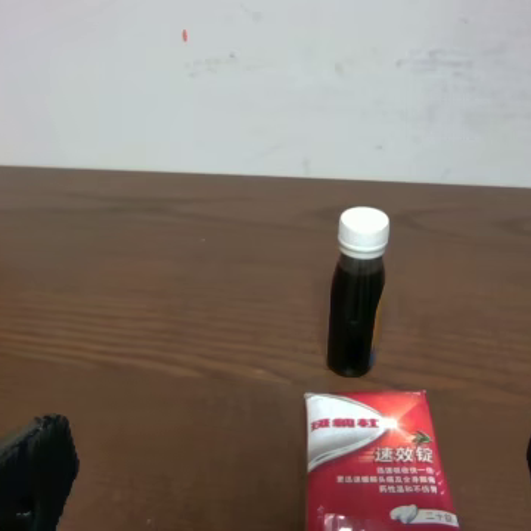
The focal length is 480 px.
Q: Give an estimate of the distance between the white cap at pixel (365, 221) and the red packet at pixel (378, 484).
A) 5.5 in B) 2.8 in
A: A)
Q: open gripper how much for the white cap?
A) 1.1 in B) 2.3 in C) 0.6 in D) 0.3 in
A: A)
